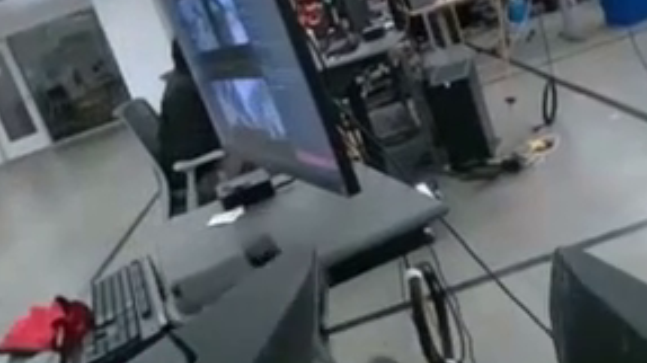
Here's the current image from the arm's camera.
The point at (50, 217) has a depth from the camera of five hundred thirty-five centimetres.
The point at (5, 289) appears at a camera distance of four hundred fifty-two centimetres.
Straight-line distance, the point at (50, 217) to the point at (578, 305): five hundred sixty-two centimetres.
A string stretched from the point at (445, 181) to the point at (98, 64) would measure two hundred sixty-six centimetres.
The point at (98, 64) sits five hundred twenty-three centimetres from the camera.
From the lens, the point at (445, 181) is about four hundred eighteen centimetres away.
